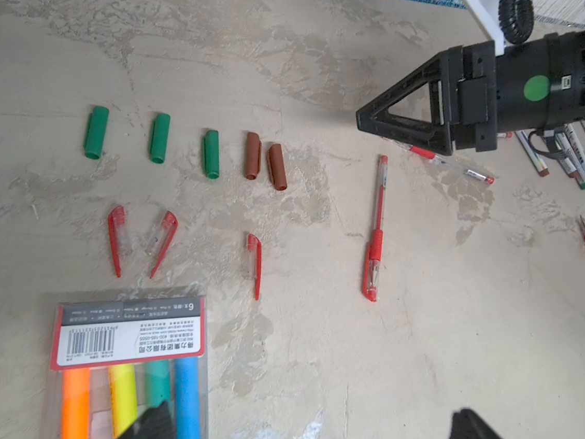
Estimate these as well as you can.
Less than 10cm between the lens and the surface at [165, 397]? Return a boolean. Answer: false
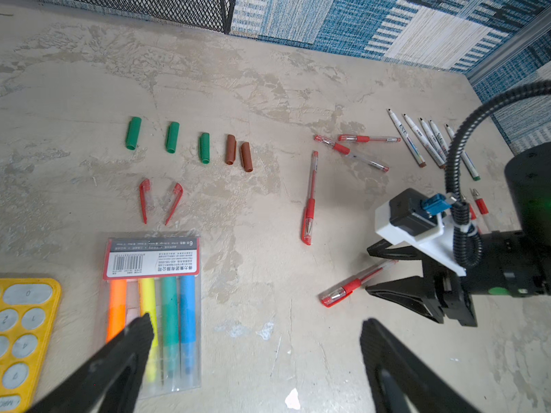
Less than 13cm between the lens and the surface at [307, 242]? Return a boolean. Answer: false
